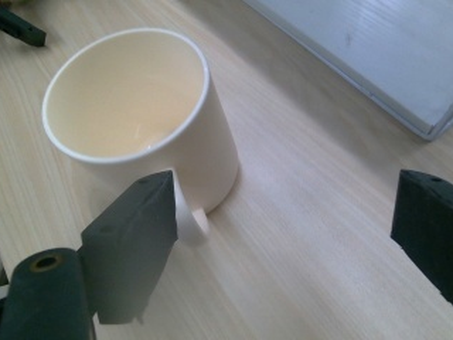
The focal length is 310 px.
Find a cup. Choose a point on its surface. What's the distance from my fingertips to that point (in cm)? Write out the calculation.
Where the fingertips would meet: at (281, 187), depth ≈ 11.2 cm
Cup: at (135, 119), depth ≈ 20.7 cm
Forward = object depth − fingertip depth = 20.7 − 11.2 = 9.5 cm
Right of the fingertips ≈ -9.1 cm
Down from the fingertips ≈ -4.0 cm
Straight-line distance = √(forward² + right² + down²) = √(9.5² + (-9.1)² + (-4.0)²) = 13.7 cm
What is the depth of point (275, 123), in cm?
23.7
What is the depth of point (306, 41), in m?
0.26
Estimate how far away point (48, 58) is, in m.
0.29
